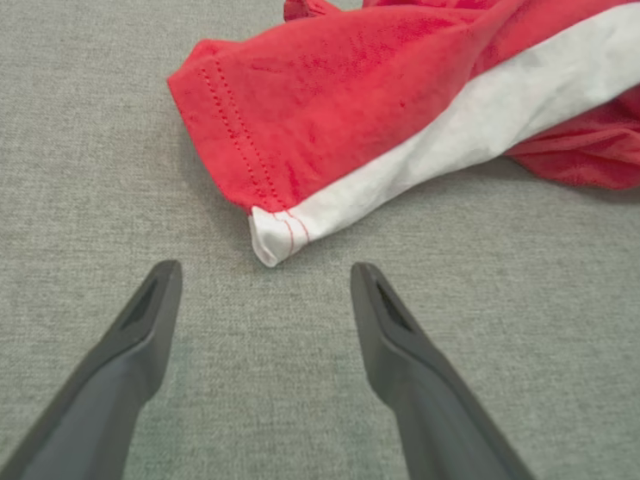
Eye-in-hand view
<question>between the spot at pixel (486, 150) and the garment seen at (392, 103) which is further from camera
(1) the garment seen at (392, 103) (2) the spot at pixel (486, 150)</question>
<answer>2</answer>
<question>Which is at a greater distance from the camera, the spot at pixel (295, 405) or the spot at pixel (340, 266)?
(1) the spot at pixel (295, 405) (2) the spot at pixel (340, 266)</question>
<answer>2</answer>
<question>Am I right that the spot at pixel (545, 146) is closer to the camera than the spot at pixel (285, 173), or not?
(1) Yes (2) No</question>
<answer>2</answer>
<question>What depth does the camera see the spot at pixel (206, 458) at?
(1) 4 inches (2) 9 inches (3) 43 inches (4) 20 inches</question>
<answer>1</answer>
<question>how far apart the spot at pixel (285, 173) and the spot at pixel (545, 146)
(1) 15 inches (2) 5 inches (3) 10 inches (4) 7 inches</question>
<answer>2</answer>
